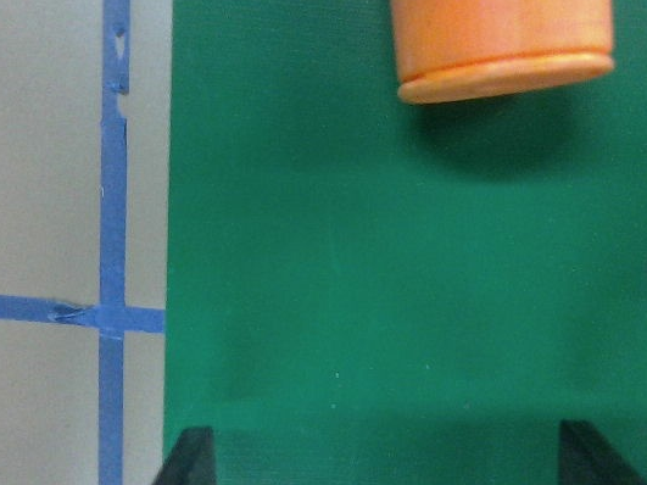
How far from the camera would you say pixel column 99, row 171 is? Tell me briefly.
The depth at pixel column 99, row 171 is 21.8 cm.
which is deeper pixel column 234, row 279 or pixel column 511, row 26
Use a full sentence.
Of pixel column 234, row 279 and pixel column 511, row 26, the more remote from the camera is pixel column 234, row 279.
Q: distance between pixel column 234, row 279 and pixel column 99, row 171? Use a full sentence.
distance from pixel column 234, row 279 to pixel column 99, row 171 is roughly 9.9 cm
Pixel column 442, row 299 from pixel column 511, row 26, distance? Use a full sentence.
Pixel column 511, row 26 lies at a distance from pixel column 442, row 299 of about 7.0 cm.
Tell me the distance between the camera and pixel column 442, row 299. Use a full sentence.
Relative to the camera, pixel column 442, row 299 sits at a depth of 15.0 cm.
